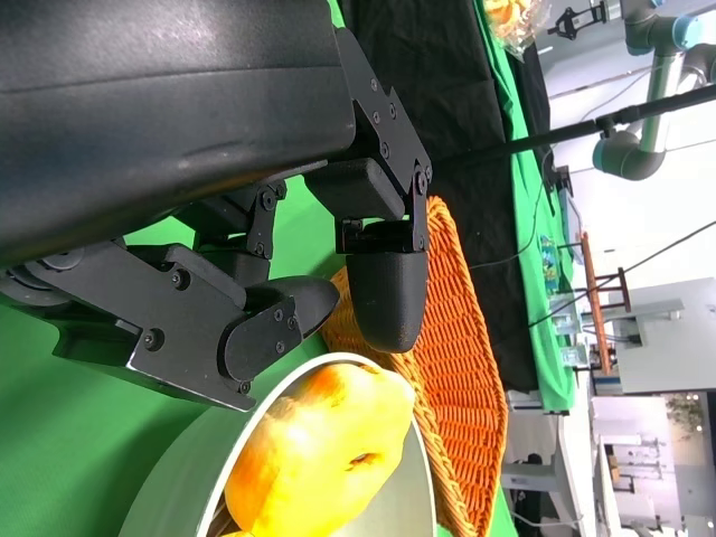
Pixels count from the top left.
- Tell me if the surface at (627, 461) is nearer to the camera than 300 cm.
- no
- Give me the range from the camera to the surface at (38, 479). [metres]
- 0.180 m
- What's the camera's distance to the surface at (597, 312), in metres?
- 1.149 m
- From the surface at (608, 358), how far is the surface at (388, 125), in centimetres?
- 122.3 cm
